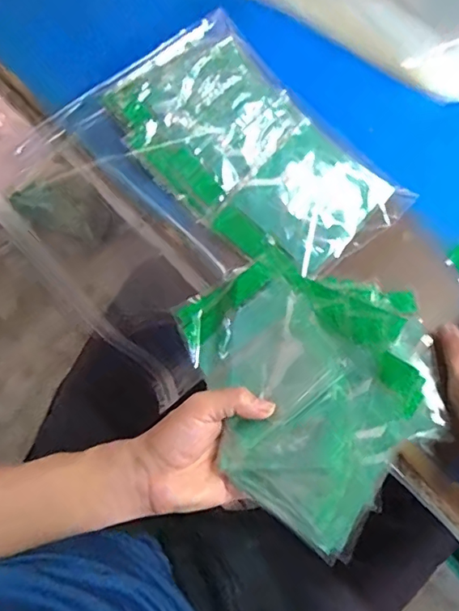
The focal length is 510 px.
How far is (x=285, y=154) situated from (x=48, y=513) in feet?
1.191

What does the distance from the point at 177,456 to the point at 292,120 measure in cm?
31.9

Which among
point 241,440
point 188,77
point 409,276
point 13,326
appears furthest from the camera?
point 13,326

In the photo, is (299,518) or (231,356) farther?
(231,356)

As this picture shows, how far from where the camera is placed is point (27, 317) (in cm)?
123.0

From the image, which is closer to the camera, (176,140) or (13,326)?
(176,140)

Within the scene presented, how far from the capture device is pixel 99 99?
0.512m

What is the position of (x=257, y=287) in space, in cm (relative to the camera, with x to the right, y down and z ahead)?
(2.5, -1.6, 43.6)

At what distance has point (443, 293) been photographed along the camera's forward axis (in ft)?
1.473

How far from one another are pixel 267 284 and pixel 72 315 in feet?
2.944

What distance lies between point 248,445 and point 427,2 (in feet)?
3.066

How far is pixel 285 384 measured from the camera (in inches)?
15.68

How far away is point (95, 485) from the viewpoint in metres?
0.389

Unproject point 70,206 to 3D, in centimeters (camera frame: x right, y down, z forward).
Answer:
(-38.6, -24.2, 125.7)

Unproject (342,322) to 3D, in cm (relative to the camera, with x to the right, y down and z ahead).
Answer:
(9.0, 1.3, 39.5)

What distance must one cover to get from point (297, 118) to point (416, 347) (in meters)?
0.239

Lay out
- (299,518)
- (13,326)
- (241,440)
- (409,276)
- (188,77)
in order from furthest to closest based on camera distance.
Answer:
1. (13,326)
2. (188,77)
3. (409,276)
4. (241,440)
5. (299,518)

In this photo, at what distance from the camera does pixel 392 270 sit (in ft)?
1.492

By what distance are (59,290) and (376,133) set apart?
0.906m

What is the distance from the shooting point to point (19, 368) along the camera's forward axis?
119.0 cm

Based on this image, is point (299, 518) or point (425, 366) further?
point (425, 366)

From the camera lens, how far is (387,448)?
351 mm

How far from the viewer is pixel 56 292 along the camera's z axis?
124.9 cm
